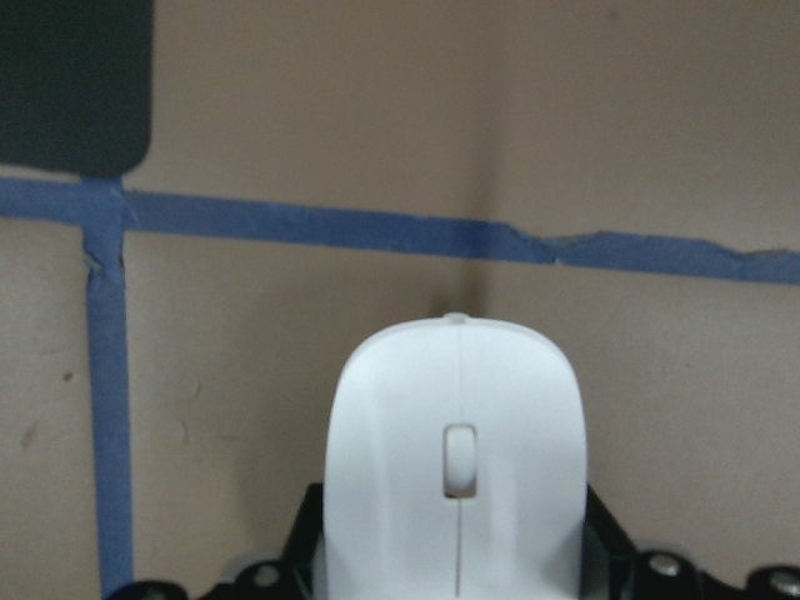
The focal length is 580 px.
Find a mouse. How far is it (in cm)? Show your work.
Pixel: (454, 499)
Endpoints: (326, 456), (585, 456)
Span in the image = 585 - 326 = 259 px
Physical span: about 5.7 cm
Distance = focal length * physical span / span in the image = 580 * 5.7 / 259 = 12.8 cm
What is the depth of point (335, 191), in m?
0.14
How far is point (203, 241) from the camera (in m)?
0.15
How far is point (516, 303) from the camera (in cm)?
15.3
